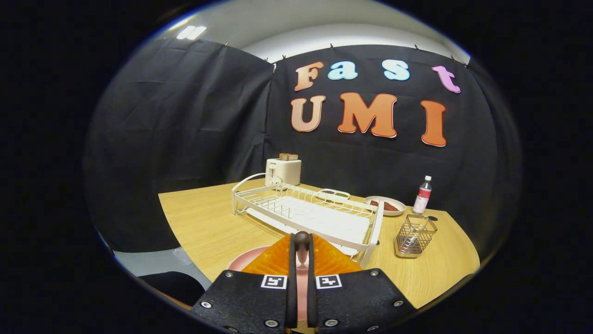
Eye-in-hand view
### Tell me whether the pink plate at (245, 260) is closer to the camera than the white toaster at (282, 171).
yes

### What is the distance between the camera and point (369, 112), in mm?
730

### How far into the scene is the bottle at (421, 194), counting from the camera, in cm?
47

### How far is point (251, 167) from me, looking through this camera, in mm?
1103

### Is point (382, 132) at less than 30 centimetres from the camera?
no

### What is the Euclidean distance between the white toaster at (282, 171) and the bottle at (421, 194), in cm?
62

